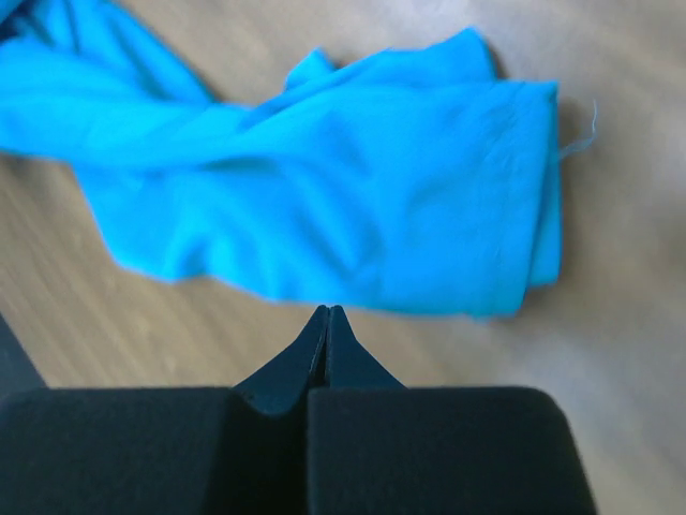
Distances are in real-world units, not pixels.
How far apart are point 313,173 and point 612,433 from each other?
0.159m

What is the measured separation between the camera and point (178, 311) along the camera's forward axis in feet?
0.910

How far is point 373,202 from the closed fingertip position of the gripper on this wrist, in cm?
5.5

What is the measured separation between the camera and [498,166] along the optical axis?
0.492ft

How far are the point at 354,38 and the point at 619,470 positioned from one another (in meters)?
0.203

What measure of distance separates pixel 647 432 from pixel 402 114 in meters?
0.149

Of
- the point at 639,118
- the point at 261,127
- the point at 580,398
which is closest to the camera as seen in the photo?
the point at 639,118

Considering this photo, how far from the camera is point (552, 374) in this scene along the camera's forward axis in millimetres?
167

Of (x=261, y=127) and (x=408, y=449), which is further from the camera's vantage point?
(x=261, y=127)

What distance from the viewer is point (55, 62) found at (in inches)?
9.55

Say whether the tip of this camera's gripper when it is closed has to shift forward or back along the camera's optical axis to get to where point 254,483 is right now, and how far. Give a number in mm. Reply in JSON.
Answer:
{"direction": "back", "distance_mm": 105}

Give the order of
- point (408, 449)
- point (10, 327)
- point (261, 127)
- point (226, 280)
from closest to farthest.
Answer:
point (408, 449) < point (261, 127) < point (226, 280) < point (10, 327)

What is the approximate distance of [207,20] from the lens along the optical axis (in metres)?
0.212

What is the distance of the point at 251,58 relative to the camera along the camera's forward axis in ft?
0.669

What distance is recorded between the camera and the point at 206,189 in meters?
0.223

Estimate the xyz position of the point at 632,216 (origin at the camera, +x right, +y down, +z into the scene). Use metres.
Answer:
(0.097, -0.015, 0.141)

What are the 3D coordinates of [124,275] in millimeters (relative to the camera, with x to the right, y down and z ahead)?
(-157, 10, 299)

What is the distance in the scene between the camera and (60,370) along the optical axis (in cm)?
38.6

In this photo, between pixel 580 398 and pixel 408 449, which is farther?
pixel 580 398

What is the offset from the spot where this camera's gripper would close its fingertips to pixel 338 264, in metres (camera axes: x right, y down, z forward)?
(0.002, -0.017, 0.044)

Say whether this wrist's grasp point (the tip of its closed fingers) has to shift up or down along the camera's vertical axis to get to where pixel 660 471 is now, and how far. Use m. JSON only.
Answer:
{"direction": "down", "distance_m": 0.059}

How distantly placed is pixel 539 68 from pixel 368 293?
0.354 feet

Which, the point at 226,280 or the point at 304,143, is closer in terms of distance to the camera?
the point at 304,143

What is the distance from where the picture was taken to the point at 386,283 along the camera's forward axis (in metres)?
0.182

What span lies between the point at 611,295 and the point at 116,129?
0.247m

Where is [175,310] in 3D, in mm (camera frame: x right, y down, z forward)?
(-112, 33, 278)

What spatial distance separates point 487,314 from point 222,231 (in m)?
0.141
